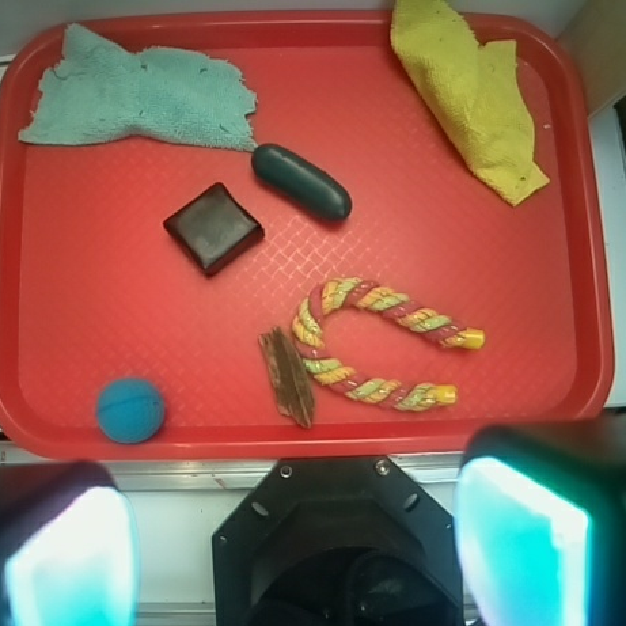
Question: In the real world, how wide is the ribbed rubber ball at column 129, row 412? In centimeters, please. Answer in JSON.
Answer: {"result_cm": 3.9}

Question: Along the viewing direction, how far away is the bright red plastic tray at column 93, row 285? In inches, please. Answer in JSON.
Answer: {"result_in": 11.7}

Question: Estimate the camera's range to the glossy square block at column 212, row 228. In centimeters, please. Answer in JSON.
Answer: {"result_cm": 28.1}

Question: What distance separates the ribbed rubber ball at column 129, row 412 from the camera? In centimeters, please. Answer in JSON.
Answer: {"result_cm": 26.1}

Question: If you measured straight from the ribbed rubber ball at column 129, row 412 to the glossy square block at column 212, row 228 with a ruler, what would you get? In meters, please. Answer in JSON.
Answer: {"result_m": 0.122}

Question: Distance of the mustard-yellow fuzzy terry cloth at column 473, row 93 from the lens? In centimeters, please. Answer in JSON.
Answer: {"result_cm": 28.0}

